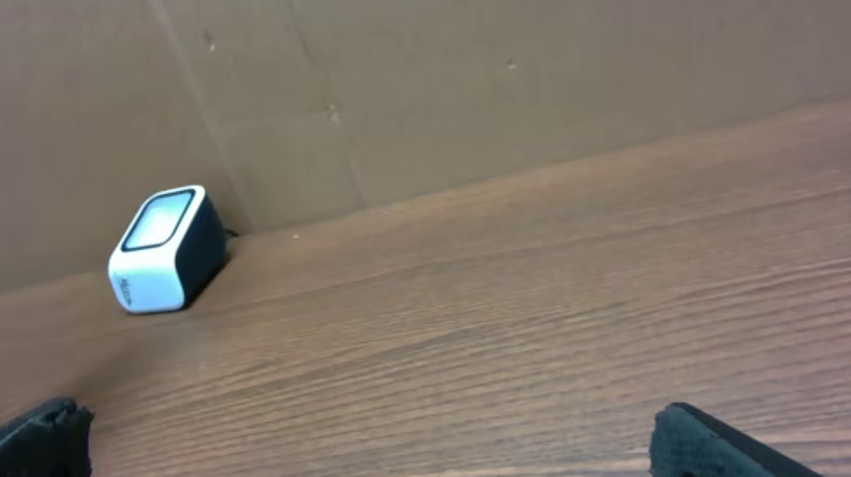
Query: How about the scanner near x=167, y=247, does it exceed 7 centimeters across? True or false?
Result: True.
